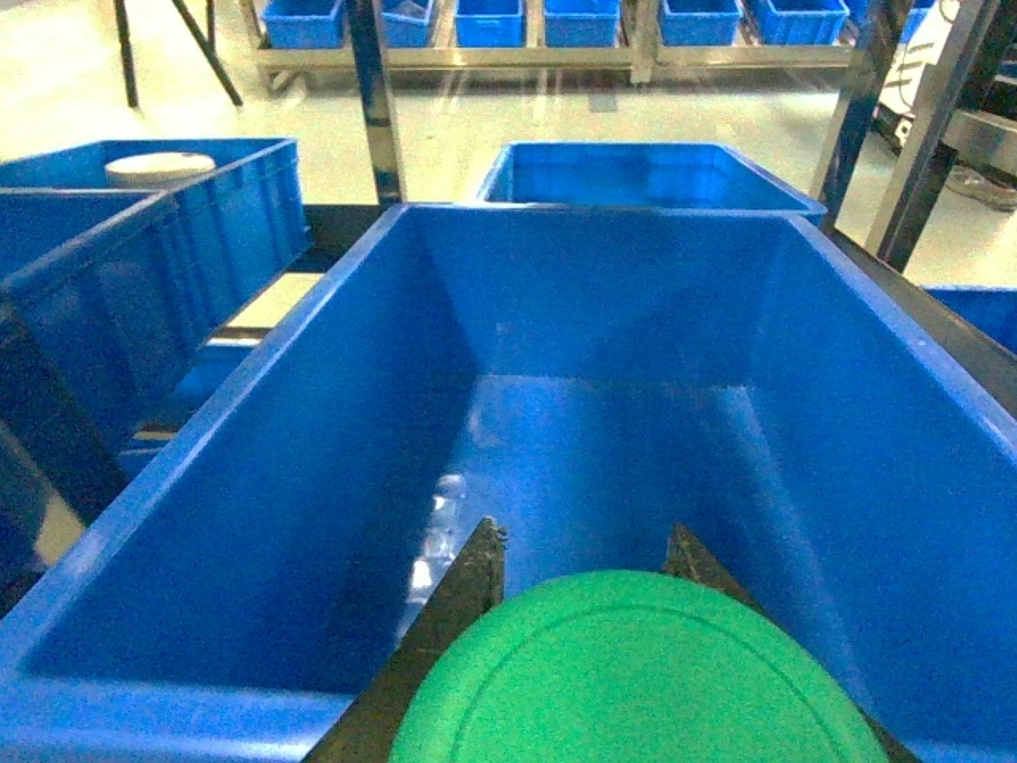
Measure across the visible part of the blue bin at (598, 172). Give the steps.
Real size ≈ 35.9 cm
Endpoints: (493, 165), (787, 185)
Apparent size = √((787 - 493)² + (185 - 165)²) = 295 px
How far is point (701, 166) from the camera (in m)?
0.93
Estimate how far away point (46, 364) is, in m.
0.44
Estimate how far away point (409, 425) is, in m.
0.56
